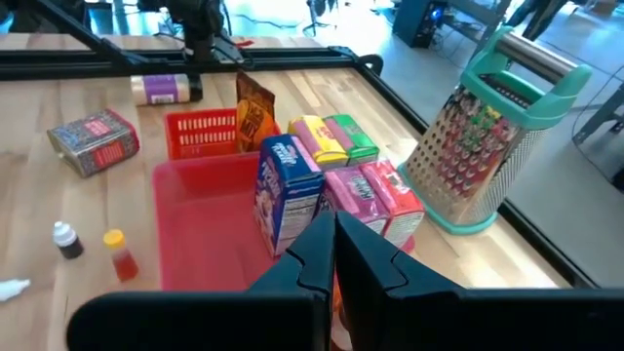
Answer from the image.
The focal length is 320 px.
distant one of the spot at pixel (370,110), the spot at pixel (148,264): the spot at pixel (370,110)
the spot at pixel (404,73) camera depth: 2.806 meters
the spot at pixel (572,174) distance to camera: 2.135 meters
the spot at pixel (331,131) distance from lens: 0.364 meters
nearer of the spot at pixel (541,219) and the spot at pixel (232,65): the spot at pixel (232,65)
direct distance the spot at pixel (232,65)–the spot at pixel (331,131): 0.399 meters
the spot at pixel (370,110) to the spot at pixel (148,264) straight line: 0.492 meters
